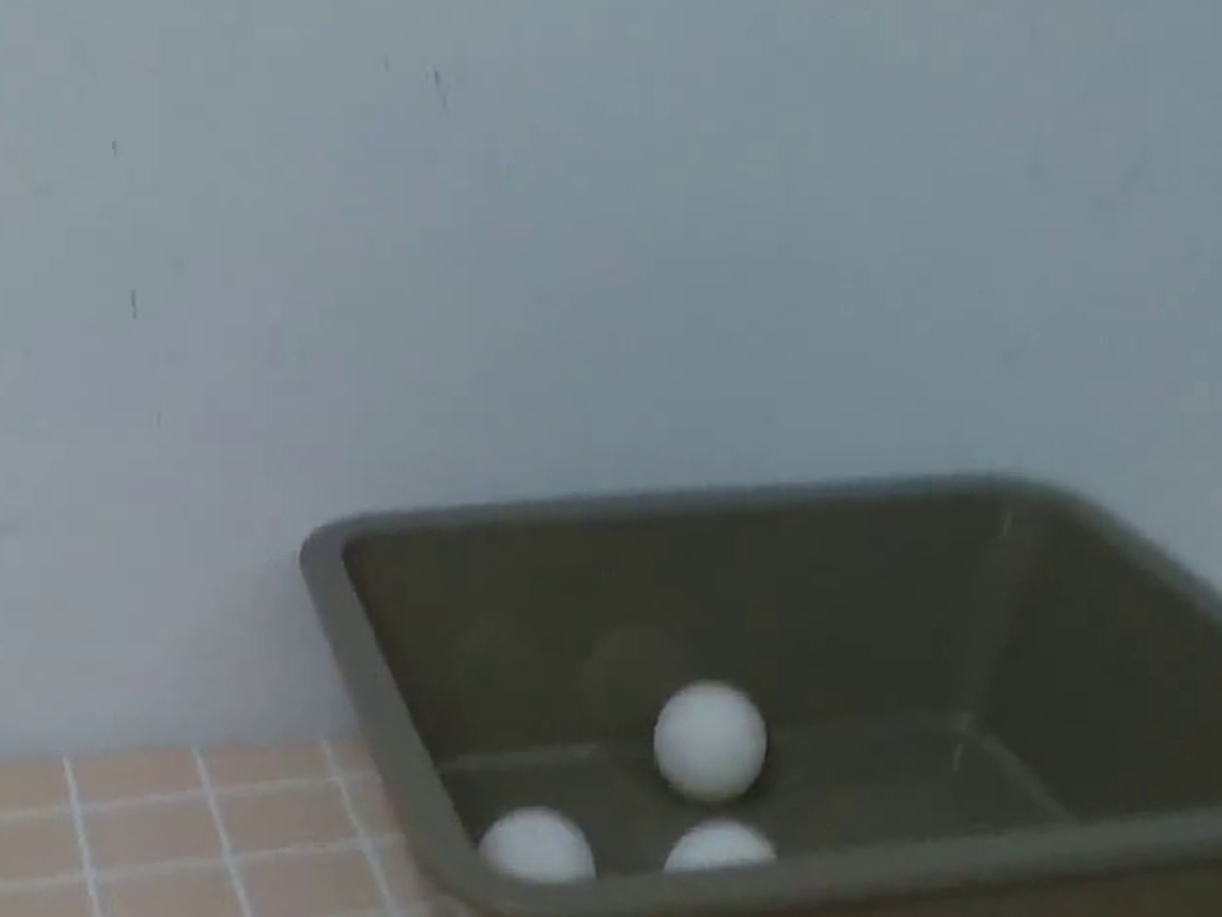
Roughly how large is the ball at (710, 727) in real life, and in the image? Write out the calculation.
Actual size ≈ 4.4 cm
Opposite edges: (710, 681), (710, 801)
Apparent size = 801 - 681 = 120 px
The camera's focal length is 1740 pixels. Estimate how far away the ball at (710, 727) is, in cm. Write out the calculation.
Distance = focal length × actual size / apparent size = 1740 × 4.4 / 120 = 63.8 cm
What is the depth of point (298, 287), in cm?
58.9
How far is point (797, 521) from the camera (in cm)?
64.9
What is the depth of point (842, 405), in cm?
65.9
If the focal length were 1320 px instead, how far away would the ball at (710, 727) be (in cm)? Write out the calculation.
Distance = focal length × actual size / apparent size = 1320 × 4.4 / 120 = 48.4 cm
